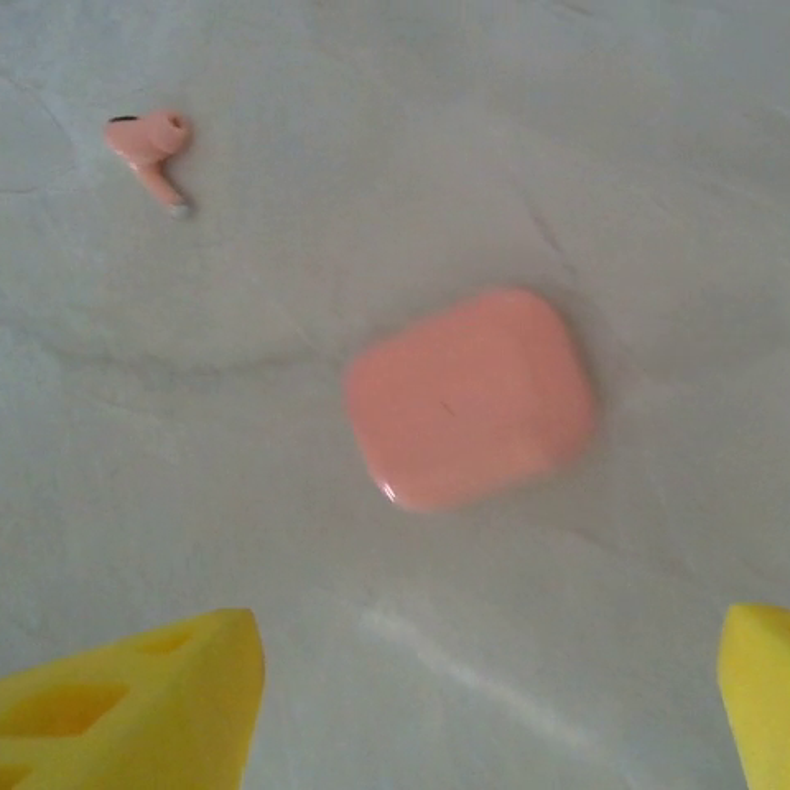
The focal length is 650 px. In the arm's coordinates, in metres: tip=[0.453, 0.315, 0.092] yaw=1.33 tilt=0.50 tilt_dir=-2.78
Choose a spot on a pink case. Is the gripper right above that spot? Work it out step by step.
Pink case: pixel (469, 404)
Where the gripper would land: (574, 520)
Gap right in the picture ~ -0.021 m
Gap up in the picture ~ 0.030 m
Picture right, in the arm's axes = (cos(yaw), sin(yaw)) = (cos(1.33), sin(1.33)) = (0.238, 0.971)
Picture up, in the arm's axes = (-sin(yaw), cos(yaw)) = (-0.971, 0.238)
Move = gap right * picture right + gap up * picture up = -0.021 * (0.238, 0.971) + 0.030 * (-0.971, 0.238) = (-0.034, -0.013) m
New position = tip + move = (0.453, 0.315) + (-0.034, -0.013) = (0.419, 0.302) m
Distance to move = sqrt((-0.034)**2 + (-0.013)**2) = 0.036 m
Lined up (within 0.02 m)? 0.036 >= 0.02, so no
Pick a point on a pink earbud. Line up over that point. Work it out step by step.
Pink earbud: pixel (147, 140)
Where the gripper would land: (574, 520)
Gap right in the picture ~ -0.122 m
Gap up in the picture ~ 0.106 m
Picture right, in the arm's axes = (cos(yaw), sin(yaw)) = (cos(1.33), sin(1.33)) = (0.238, 0.971)
Picture up, in the arm's axes = (-sin(yaw), cos(yaw)) = (-0.971, 0.238)
Move = gap right * picture right + gap up * picture up = -0.122 * (0.238, 0.971) + 0.106 * (-0.971, 0.238) = (-0.132, -0.093) m
New position = tip + move = (0.453, 0.315) + (-0.132, -0.093) = (0.321, 0.222) m
Distance to move = sqrt((-0.132)**2 + (-0.093)**2) = 0.161 m
Lined up before moving (within 0.02 m)? 0.161 >= 0.02, so no
